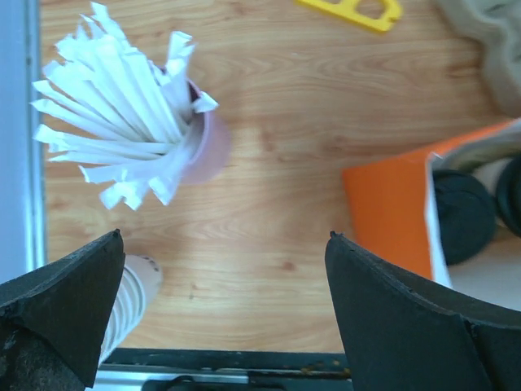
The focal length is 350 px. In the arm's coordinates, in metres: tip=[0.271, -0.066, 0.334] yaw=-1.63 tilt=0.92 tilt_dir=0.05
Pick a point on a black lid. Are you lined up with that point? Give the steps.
Black lid: at (461, 195)
Spot straight below the gripper: (258, 218)
Error right in the picture ≈ 0.188 m
Error up in the picture ≈ 0.027 m
Picture right, in the arm's axes = (cos(yaw), sin(yaw)) = (cos(-1.63), sin(-1.63)) = (-0.059, -0.998)
Picture up, in the arm's axes = (-sin(yaw), cos(yaw)) = (0.998, -0.059)
Move = error right · picture right + error up · picture up = 0.188 · (-0.059, -0.998) + 0.027 · (0.998, -0.059) = (0.016, -0.189) m
Target = tip + move = (0.271, -0.066) + (0.016, -0.189) = (0.287, -0.255) m
Length of the move = √(0.016² + (-0.189)²) = 0.190 m
Lined up (within 0.02 m)? 0.190 ≥ 0.02, so no
